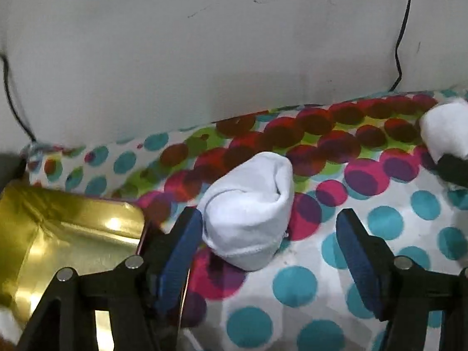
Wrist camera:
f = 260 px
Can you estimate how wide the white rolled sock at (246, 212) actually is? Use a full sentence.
For the white rolled sock at (246, 212), the width is 1.7 inches.
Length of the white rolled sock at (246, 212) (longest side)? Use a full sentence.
The maximum extent of the white rolled sock at (246, 212) is roughly 2.4 inches.
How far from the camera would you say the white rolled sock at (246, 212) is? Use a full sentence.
The z-distance from the camera to the white rolled sock at (246, 212) is 4.3 inches.
